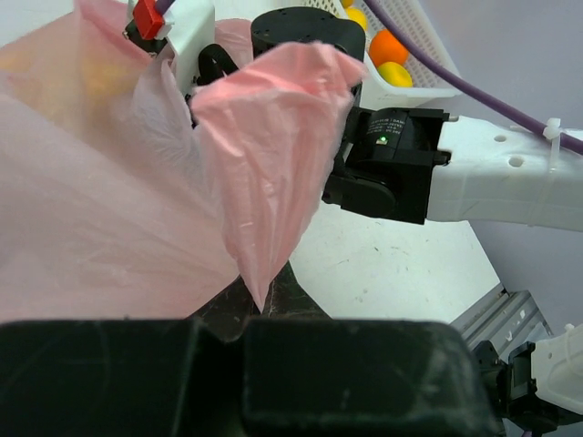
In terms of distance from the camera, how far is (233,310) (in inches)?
3.45

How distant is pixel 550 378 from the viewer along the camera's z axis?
0.367 m

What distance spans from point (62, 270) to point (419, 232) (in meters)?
0.509

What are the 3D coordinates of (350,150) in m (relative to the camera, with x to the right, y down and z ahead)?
(0.047, -0.052, 0.259)

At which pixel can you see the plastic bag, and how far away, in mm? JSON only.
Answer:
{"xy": [274, 164], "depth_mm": 88}

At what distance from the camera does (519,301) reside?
67.1cm

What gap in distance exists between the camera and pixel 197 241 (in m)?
0.359

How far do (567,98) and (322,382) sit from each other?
28.96 inches

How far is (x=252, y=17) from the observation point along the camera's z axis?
0.590 meters

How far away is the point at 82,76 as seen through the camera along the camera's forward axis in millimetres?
340

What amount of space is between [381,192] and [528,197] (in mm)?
90

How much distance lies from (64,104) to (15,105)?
0.042 m

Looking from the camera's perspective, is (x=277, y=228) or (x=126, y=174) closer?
(x=277, y=228)

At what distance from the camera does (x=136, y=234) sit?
0.336m

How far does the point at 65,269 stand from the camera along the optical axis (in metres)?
0.309

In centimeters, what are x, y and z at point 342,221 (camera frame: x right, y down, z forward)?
(8.4, 0.0, 51.9)

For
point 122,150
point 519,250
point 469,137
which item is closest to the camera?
point 469,137

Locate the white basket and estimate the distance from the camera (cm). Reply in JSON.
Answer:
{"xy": [410, 91], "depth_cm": 55.1}

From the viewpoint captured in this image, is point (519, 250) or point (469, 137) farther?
point (519, 250)
